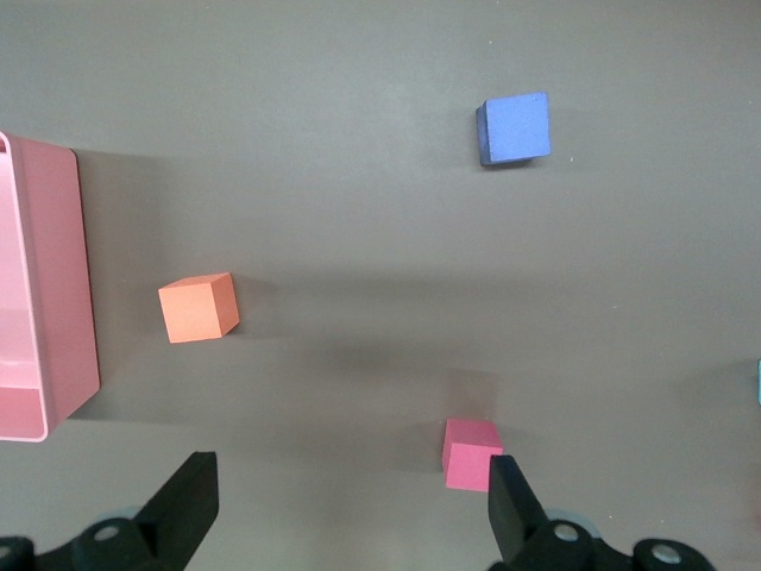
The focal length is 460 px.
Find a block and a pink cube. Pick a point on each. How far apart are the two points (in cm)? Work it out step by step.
Block: at (199, 306), depth: about 49.5 cm
Pink cube: at (471, 440), depth: about 53.3 cm
Gap across the image: about 33.9 cm
Depth gap = 53.3 - 49.5 = 3.8 cm
Straight-line distance = sqrt(gap across the image^2 + depth gap^2) = sqrt(33.9^2 + 3.8^2) = 34.1 cm
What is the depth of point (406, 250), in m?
0.534
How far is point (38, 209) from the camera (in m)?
0.462
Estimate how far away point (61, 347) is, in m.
0.506
